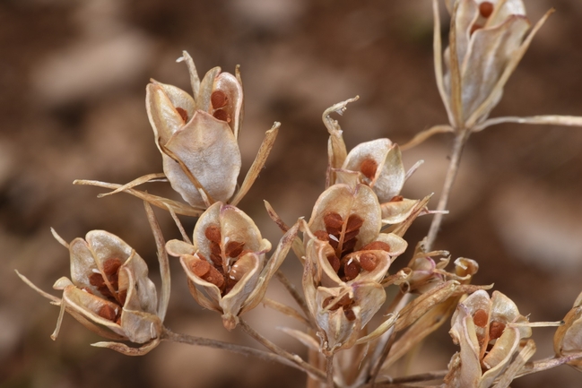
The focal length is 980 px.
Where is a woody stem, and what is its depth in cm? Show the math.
Pixel: (447, 186)
Edge pixels: (427, 251), (464, 129)
Apparent size = √((464 − 427)² + (251 − 129)²) = 127 px
Real size ≈ 1.2 cm
Distance = focal length × real size ÷ apparent size = 980 × 1.2 ÷ 127 = 9.3 cm
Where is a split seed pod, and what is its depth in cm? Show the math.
Pixel: (108, 293)
Edge pixels: (55, 234), (150, 349)
Apparent size = √((150 − 55)² + (349 − 234)²) = 149 px
Real size ≈ 1.2 cm
Distance = focal length × real size ÷ apparent size = 980 × 1.2 ÷ 149 = 7.9 cm
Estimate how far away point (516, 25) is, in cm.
9.0
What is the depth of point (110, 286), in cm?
7.5
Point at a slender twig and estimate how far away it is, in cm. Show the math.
Pixel: (226, 347)
Edge pixels: (161, 334), (303, 370)
Apparent size = √((303 − 161)² + (370 − 334)²) = 146 px
Real size ≈ 1.2 cm
Distance = focal length × real size ÷ apparent size = 980 × 1.2 ÷ 146 = 8.1 cm
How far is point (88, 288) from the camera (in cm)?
7.6
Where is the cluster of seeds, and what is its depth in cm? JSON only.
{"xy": [347, 245], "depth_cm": 7.5}
